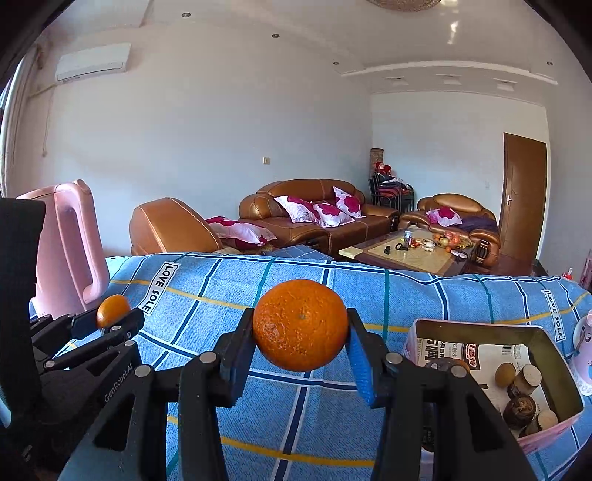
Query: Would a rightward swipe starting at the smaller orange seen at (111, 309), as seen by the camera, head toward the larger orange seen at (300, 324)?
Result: Yes.
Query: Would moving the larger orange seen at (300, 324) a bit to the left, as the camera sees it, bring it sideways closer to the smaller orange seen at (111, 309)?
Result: Yes.
